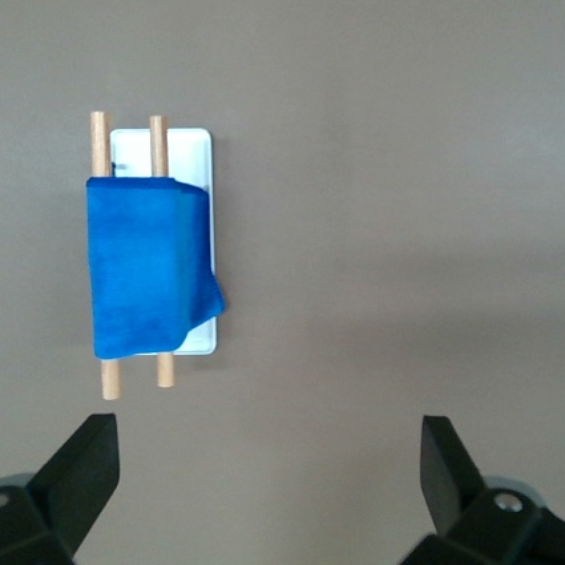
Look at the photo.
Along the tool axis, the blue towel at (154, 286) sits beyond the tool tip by 26.6 cm.
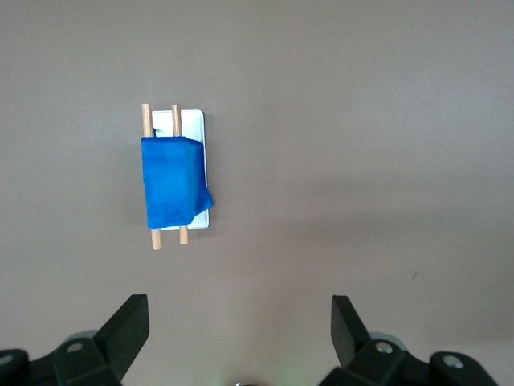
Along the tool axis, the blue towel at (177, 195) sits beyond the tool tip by 35.5 cm.
